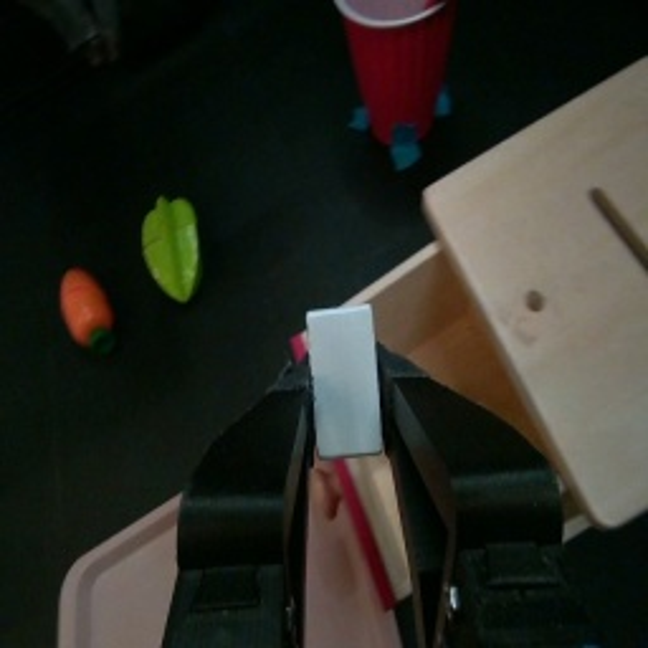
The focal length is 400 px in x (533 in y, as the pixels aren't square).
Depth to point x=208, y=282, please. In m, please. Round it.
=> The camera is 0.37 m from point x=208, y=282.
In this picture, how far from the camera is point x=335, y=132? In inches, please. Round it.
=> It's roughly 16 in from the lens.
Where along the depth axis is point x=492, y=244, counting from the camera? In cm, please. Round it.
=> Approximately 21 cm.
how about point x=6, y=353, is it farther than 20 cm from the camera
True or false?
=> true
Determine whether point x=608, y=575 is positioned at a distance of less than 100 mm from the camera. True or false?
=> false
